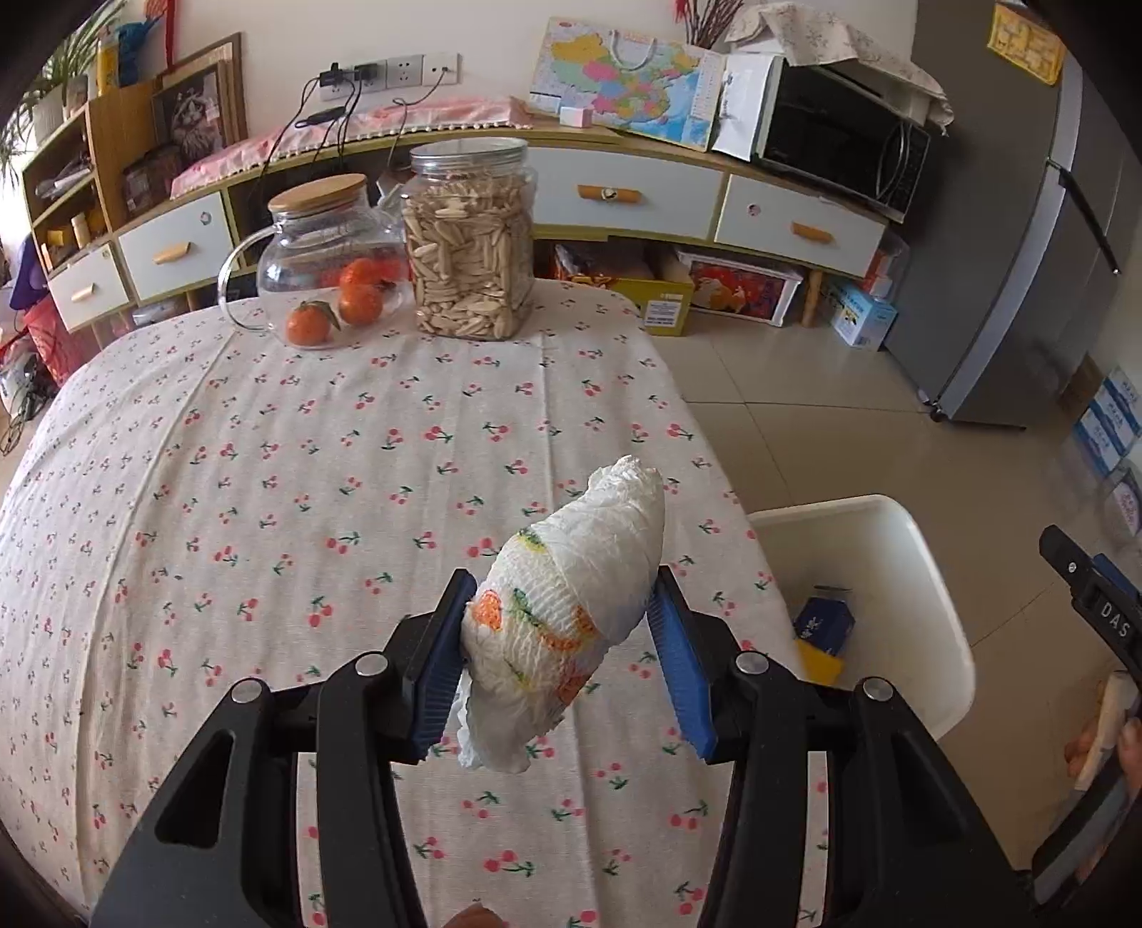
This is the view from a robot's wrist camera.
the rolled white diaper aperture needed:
1.3 in
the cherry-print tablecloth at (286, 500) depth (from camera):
8.9 in
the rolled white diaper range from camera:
3.4 in
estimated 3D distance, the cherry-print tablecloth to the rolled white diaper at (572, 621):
8.6 in
